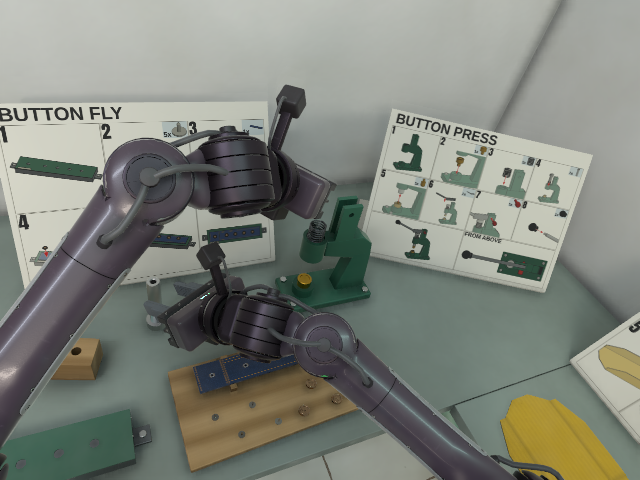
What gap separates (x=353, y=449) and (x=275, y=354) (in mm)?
1114

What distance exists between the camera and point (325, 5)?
78.9cm

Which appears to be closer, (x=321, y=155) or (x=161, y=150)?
(x=161, y=150)

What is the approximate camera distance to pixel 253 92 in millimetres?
854

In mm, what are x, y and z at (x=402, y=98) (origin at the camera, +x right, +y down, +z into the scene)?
(187, -320, 1002)

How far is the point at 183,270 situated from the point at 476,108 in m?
0.81

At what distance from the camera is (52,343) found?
0.33 meters

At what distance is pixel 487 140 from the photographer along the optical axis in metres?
0.89

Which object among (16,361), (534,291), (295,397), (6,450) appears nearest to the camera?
(16,361)

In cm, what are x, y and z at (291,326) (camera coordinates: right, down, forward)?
(-3.2, 9.7, 49.9)

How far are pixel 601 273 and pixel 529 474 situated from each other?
0.68 m

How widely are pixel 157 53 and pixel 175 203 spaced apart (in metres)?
0.49

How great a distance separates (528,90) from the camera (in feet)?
3.56

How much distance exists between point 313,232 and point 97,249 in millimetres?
400

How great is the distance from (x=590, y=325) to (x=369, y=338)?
1.616 feet

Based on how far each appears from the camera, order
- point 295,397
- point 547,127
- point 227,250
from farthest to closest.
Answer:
1. point 547,127
2. point 227,250
3. point 295,397

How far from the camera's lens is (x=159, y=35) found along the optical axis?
2.368 ft

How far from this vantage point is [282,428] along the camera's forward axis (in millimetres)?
636

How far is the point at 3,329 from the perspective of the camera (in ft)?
1.06

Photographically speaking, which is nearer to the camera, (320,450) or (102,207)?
(102,207)

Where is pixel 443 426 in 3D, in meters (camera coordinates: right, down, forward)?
(0.128, 0.193, 0.458)

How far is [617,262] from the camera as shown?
37.07 inches
